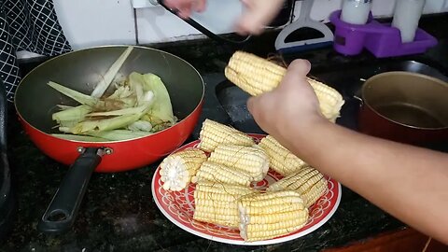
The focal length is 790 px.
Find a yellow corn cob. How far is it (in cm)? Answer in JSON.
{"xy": [272, 77], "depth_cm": 109.2}
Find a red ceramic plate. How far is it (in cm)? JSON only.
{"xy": [225, 234], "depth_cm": 105.9}
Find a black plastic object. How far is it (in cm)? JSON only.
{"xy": [70, 193], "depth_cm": 102.8}
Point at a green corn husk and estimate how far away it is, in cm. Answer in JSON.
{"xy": [104, 124], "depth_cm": 119.9}
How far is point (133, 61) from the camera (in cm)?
133.7
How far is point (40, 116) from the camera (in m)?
1.25
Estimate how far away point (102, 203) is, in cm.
113.6
